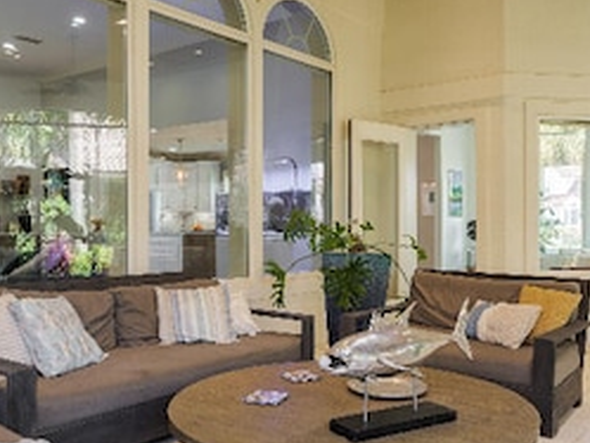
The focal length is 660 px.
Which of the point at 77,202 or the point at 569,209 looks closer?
the point at 77,202

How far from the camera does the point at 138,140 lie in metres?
4.72

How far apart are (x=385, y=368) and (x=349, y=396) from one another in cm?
19

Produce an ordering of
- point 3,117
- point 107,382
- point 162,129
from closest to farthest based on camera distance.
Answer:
point 107,382 → point 3,117 → point 162,129

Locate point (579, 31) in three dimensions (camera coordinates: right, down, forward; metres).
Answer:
(2.73, -1.81, 6.17)

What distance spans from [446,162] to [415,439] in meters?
6.77

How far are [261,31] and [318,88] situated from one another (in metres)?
1.02

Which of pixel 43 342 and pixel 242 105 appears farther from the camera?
pixel 242 105

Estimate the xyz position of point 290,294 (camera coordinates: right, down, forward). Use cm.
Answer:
(-3, 66, 594)

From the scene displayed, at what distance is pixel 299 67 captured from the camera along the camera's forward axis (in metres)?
6.29

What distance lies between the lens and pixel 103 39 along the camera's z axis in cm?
482

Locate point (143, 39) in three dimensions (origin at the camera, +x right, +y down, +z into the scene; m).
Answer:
(-1.05, -1.28, 4.73)

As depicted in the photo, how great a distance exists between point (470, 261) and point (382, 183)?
6.21 ft

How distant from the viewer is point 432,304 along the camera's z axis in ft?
14.9

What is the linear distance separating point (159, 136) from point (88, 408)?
8.11 feet

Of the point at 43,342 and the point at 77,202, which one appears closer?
the point at 43,342

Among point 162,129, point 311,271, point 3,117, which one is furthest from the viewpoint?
point 311,271

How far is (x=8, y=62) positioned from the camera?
14.2 feet

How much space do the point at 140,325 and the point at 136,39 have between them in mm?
2032

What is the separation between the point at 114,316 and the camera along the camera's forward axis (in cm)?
397

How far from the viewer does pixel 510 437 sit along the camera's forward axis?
2.28m

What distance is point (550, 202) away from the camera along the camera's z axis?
248 inches

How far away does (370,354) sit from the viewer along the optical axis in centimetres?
267
